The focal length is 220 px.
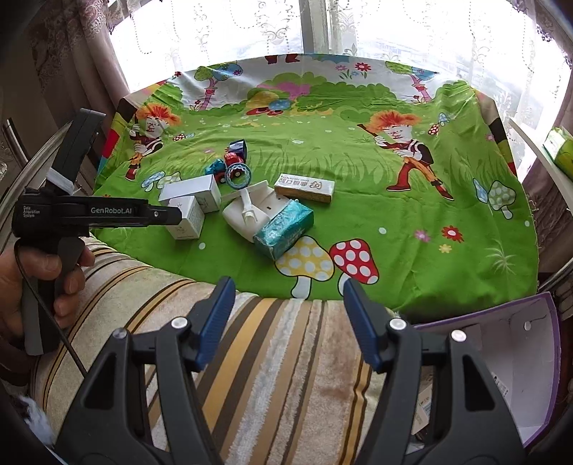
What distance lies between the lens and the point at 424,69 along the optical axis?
0.440 m

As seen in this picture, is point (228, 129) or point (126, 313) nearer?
point (126, 313)

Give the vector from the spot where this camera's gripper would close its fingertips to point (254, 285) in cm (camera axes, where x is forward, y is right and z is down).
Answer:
(10.1, -4.0, 3.2)

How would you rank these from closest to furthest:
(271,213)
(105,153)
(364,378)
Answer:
(364,378)
(271,213)
(105,153)

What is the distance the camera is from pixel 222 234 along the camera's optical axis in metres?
0.279

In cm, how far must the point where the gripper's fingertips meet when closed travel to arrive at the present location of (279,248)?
11.0

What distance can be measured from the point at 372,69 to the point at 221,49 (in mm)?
482

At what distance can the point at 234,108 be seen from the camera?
0.530 m

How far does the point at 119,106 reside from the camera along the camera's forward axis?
371 millimetres

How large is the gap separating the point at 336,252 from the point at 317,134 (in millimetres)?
270

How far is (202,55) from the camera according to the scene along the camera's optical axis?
1.814 ft

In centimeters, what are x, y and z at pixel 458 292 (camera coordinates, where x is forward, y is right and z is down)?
(18.5, 18.9, 7.9)

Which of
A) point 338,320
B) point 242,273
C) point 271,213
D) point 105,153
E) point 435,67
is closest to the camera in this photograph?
point 338,320

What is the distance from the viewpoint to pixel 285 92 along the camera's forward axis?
0.521 meters

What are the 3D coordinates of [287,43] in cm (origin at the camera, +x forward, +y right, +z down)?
(51.5, -0.7, -55.5)

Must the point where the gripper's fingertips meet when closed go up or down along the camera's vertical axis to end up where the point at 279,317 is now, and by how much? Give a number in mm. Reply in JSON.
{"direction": "down", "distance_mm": 35}

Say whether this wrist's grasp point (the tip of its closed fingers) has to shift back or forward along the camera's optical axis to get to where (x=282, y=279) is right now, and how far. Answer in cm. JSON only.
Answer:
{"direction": "forward", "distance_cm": 10.3}

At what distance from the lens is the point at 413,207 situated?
0.274 m

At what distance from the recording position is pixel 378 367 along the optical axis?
0.060 meters

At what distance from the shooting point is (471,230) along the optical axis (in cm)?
23.5

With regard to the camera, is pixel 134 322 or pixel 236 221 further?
pixel 236 221

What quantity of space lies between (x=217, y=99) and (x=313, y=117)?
297 millimetres

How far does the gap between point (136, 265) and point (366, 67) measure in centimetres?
67.9

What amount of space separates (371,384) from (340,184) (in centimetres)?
26.3

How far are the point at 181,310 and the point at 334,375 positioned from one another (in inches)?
4.77

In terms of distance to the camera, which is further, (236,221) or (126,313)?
(236,221)

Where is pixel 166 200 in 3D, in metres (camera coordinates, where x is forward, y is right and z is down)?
(0.274, -0.174, -0.031)
